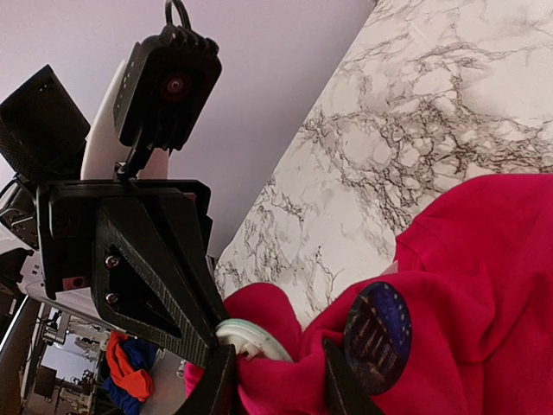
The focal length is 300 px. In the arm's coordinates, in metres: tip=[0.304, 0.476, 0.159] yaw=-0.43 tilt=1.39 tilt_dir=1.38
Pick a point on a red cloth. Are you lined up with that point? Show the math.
Red cloth: at (473, 280)
Spot straight below the gripper: (272, 356)
Gap right in the image: about 0.045 m
Gap up in the image: about 0.047 m
Image right, in the arm's axes = (cos(yaw), sin(yaw)) = (cos(-0.43), sin(-0.43)) = (0.909, -0.417)
Image up, in the arm's axes = (-sin(yaw), cos(yaw)) = (0.417, 0.909)
Move = gap right * image right + gap up * image up = 0.045 * (0.909, -0.417) + 0.047 * (0.417, 0.909) = (0.061, 0.024) m
Goal = tip + move = (0.304, 0.476) + (0.061, 0.024) = (0.365, 0.500) m
Length of the move = sqrt(0.061^2 + 0.024^2) = 0.066 m
Lined up (within 0.02 m)? 0.066 >= 0.02, so no
